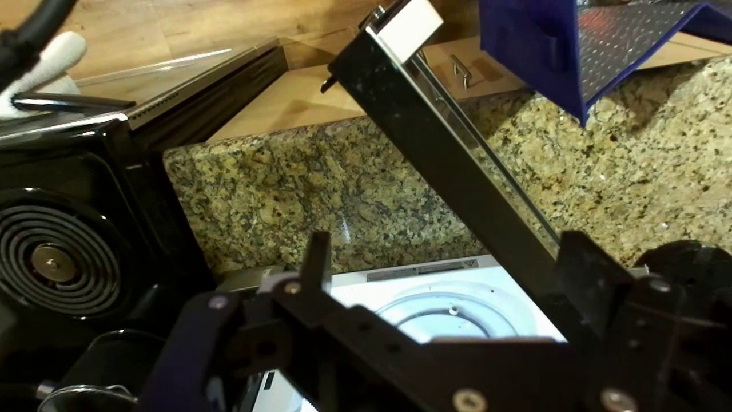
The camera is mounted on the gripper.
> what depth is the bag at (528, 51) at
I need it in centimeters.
43.2 cm
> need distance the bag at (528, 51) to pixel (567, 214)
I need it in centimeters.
26.9 cm
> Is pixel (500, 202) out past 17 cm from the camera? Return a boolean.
true
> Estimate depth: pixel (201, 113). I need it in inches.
27.7 in
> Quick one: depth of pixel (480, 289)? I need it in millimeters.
597 mm
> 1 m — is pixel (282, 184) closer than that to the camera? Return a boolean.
true
